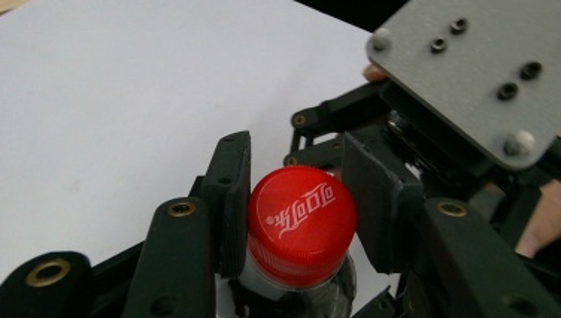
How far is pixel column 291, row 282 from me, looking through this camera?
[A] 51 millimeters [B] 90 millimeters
[B] 90 millimeters
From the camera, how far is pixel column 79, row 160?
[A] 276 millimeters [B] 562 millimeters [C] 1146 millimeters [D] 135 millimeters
[A] 276 millimeters
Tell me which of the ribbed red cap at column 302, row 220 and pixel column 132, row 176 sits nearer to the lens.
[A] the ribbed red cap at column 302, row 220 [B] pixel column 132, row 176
[A] the ribbed red cap at column 302, row 220
